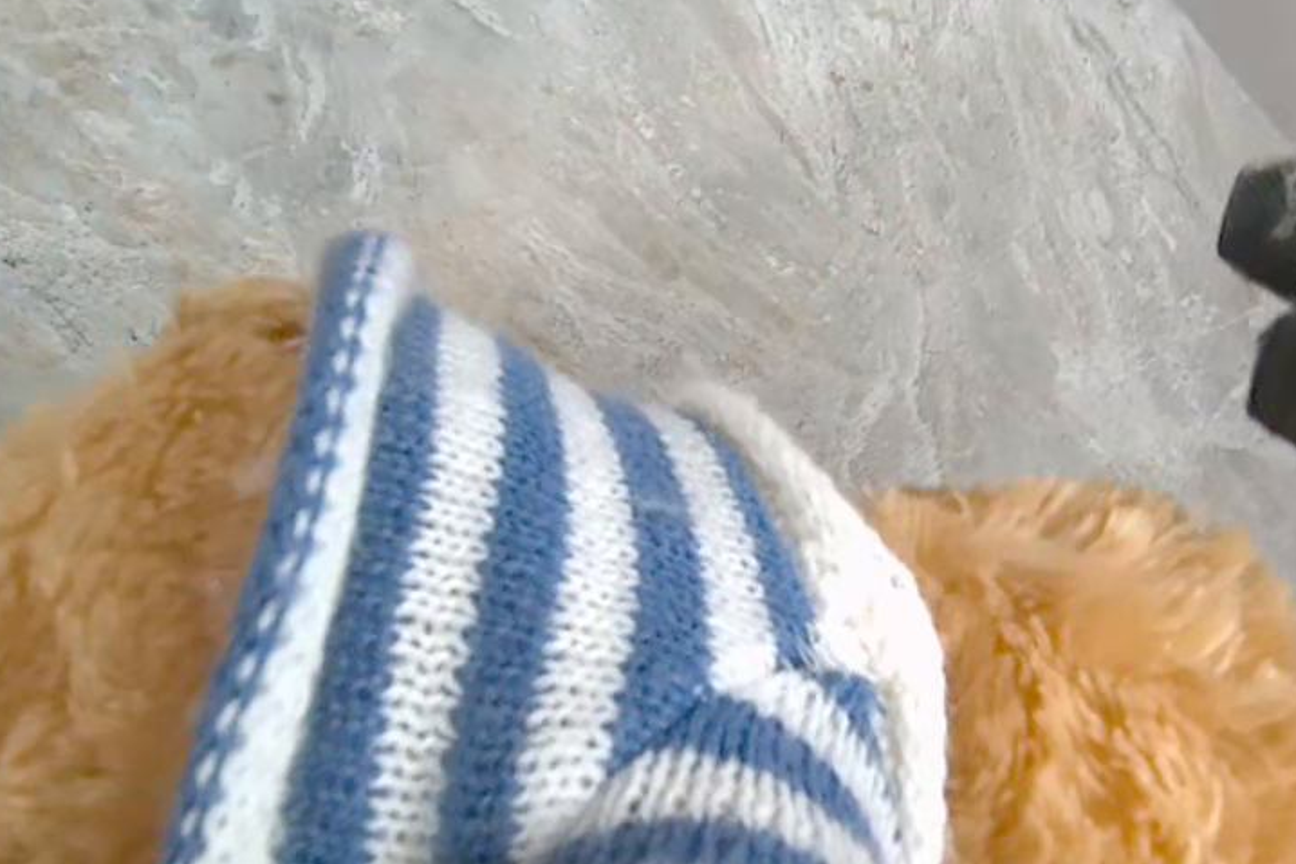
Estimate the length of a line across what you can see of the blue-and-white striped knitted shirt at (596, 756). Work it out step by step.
Physical span ≈ 7.7 cm
Opposite edges: (194, 755), (944, 757)
Apparent span = √((944 - 194)² + (757 - 755)²) = 750 px
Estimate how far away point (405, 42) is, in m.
0.39
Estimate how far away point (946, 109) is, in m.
0.49
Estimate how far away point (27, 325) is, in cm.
31.0
